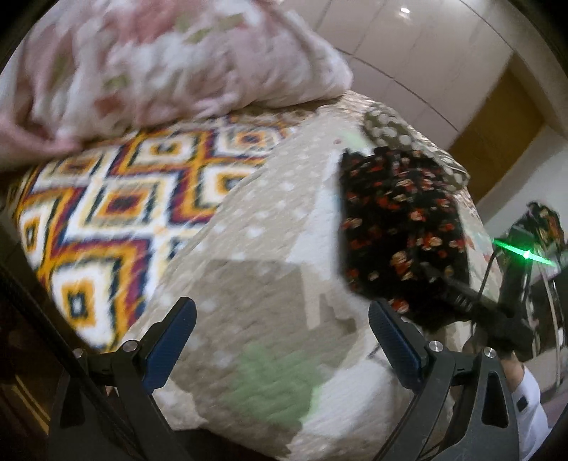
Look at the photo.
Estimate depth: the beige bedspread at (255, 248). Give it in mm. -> roughly 222 millimeters
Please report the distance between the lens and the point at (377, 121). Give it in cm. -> roughly 53.1 centimeters
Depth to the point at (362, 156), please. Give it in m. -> roughly 0.352 meters
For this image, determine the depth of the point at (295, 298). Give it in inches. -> roughly 8.0 inches
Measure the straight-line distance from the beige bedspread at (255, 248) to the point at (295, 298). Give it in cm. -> roughly 6.4 centimeters
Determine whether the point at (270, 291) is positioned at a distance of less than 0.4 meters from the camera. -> yes
